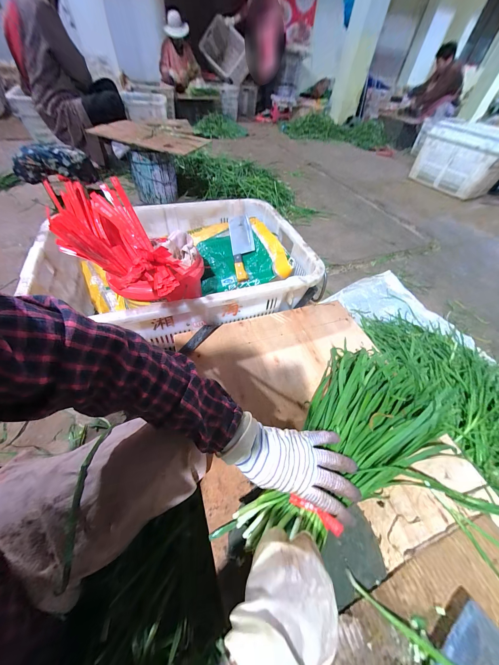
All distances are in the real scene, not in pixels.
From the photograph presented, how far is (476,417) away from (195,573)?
26.33 inches

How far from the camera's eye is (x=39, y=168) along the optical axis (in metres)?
1.11

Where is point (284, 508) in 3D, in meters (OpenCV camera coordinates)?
(0.046, 0.233, 0.303)

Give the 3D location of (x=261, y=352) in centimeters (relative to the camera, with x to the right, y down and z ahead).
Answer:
(2.7, 4.5, 52.5)

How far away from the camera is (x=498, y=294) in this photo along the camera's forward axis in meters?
1.04

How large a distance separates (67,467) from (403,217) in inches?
75.83

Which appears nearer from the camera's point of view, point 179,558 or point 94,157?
point 179,558

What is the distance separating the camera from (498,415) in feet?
1.81

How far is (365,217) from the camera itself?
1.47 m

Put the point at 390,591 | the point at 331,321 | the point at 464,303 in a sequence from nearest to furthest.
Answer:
the point at 390,591, the point at 331,321, the point at 464,303

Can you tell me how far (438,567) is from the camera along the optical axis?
1.032ft

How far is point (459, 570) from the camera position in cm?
31.3

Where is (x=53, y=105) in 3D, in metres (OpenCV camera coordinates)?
(-1.115, -1.293, 1.304)

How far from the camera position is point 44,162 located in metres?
1.10

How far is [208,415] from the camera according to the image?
0.28 metres

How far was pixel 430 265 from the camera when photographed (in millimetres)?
1181

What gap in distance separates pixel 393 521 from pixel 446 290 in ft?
3.61

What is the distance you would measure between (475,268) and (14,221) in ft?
7.87

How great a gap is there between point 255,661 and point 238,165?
1882 mm

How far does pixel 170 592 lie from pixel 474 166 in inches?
100.39

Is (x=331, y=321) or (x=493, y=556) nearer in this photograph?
(x=493, y=556)

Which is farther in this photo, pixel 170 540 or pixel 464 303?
pixel 464 303

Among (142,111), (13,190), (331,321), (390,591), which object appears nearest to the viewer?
(390,591)
